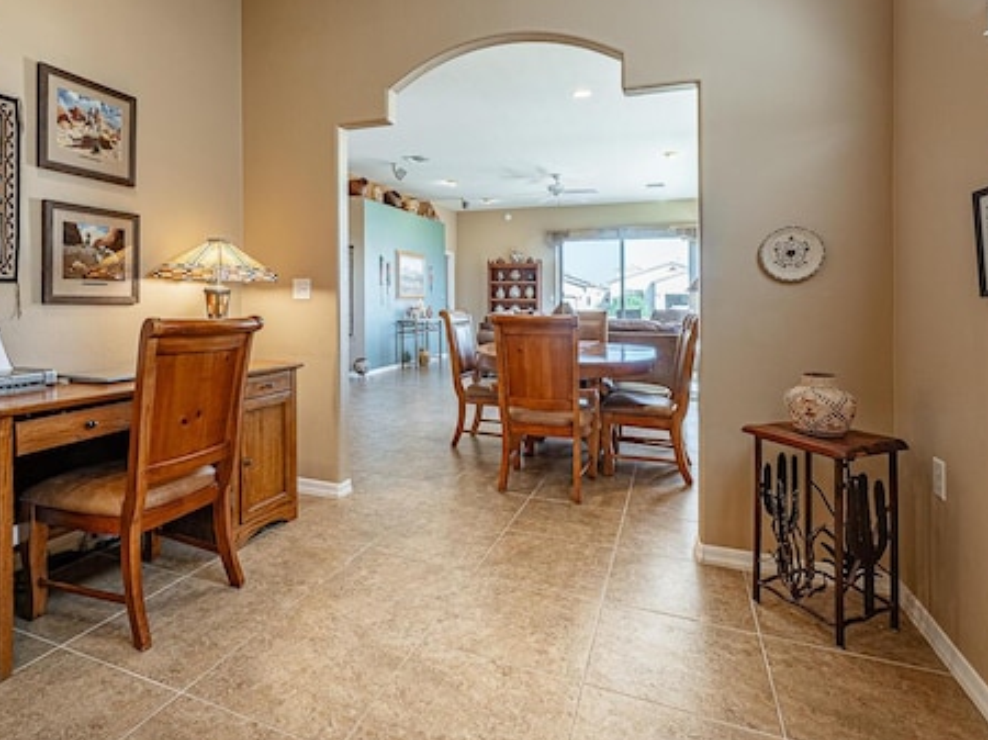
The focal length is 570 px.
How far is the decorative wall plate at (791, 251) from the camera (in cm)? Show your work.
Endpoints: (757, 255), (825, 255)
Real span: about 26.7 cm
Span in the image = 825 - 757 = 68 px
Depth = focal length * real span / span in the image = 570 * 26.7 / 68 = 223.8 cm
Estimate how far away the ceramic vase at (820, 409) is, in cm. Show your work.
Endpoints: (784, 402), (856, 403)
Real span: about 24.3 cm
Span in the image = sqrt((856 - 784)^2 + (403 - 402)^2) = 72 px
Depth = focal length * real span / span in the image = 570 * 24.3 / 72 = 192.4 cm
